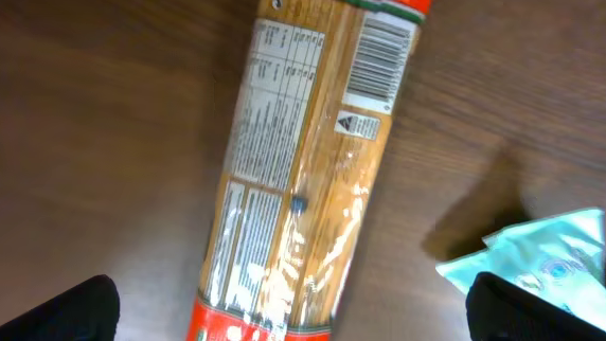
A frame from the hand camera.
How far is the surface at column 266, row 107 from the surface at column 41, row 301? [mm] 220 millimetres
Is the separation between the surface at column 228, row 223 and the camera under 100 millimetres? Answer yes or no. no
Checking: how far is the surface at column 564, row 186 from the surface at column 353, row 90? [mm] 150 millimetres
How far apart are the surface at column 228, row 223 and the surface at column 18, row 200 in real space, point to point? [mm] 153 millimetres
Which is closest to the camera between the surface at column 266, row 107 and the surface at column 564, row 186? the surface at column 266, row 107
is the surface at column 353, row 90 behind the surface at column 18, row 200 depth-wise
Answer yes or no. no
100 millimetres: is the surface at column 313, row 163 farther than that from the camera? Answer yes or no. yes
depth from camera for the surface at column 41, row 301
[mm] 241 millimetres
